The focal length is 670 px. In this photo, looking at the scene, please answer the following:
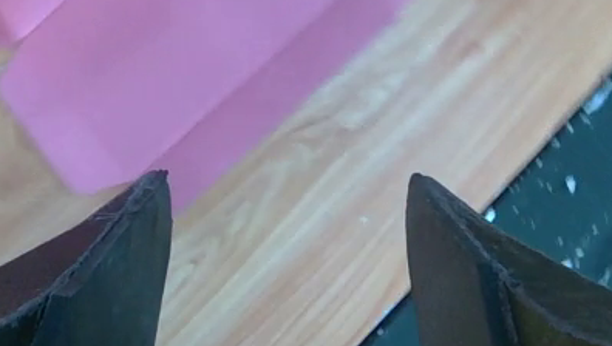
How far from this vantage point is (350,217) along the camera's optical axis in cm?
30.9

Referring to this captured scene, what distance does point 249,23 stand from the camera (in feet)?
0.964

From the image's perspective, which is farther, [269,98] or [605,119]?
[605,119]

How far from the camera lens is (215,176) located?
0.297 metres

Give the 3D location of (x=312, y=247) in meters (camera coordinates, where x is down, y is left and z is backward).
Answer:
(0.033, -0.003, -0.307)

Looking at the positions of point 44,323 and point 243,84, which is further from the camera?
point 243,84

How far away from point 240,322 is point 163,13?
14.1 centimetres

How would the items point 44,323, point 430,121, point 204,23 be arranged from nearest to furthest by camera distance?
1. point 44,323
2. point 204,23
3. point 430,121

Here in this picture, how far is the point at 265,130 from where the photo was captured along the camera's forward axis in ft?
0.981

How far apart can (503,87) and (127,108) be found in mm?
175

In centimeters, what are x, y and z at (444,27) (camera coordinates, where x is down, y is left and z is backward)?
(-6.9, -6.5, -31.1)

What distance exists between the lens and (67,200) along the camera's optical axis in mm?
287

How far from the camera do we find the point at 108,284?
9.7 centimetres

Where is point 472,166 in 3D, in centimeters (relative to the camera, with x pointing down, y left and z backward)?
(-0.4, -7.8, -31.7)

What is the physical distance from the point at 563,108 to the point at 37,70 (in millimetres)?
244

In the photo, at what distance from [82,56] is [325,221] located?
0.130m

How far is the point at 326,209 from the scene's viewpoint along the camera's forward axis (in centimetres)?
30.7

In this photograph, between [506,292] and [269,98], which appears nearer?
[506,292]

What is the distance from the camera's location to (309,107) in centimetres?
30.2

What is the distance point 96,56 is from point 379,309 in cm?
17.0

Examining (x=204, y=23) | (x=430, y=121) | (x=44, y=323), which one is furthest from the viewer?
(x=430, y=121)

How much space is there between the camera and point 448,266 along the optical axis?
0.364 feet

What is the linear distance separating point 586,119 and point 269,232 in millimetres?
163
